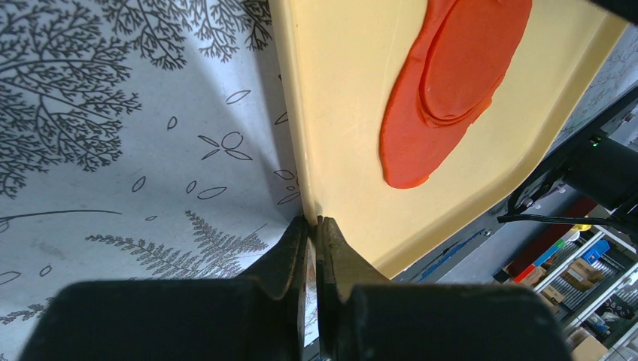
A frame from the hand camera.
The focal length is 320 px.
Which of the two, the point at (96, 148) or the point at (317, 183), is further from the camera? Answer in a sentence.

Between the point at (96, 148) and the point at (317, 183), the one lying at greater depth is the point at (317, 183).

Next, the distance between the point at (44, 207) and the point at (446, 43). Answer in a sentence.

In the real scene, the point at (44, 207) and the point at (446, 43) are separated by 14.0 cm, point to point.

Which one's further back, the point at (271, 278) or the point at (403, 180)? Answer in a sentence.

Comparing the point at (403, 180) and the point at (271, 278), the more distant object is the point at (403, 180).

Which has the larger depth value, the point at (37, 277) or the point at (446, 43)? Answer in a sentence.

Of the point at (37, 277) and the point at (446, 43), the camera is farther from the point at (446, 43).

